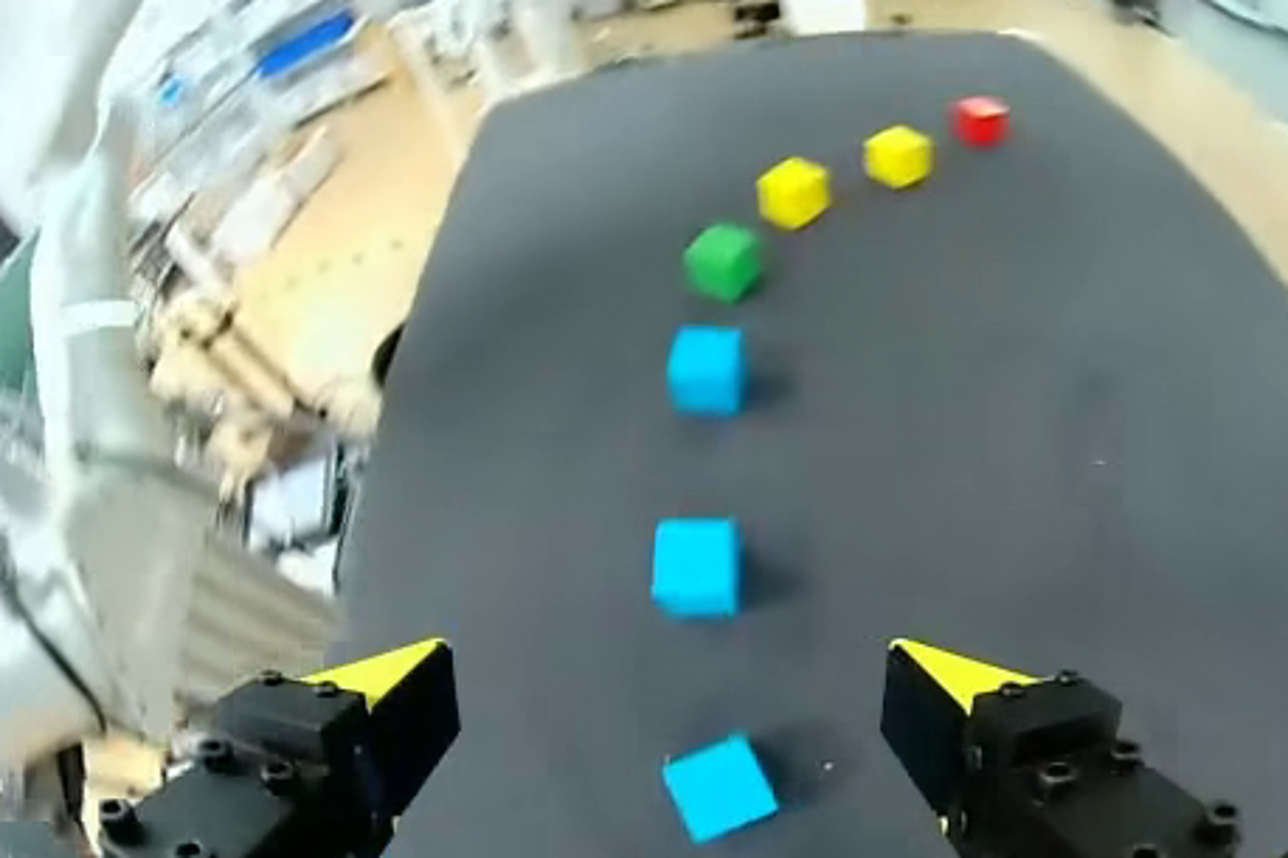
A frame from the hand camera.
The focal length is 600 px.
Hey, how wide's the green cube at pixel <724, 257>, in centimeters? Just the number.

4.6

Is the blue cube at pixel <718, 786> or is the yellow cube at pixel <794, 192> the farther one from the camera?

yellow cube

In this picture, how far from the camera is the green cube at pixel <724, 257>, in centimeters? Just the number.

31.7

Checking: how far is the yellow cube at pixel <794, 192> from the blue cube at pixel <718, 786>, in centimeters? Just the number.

32.7

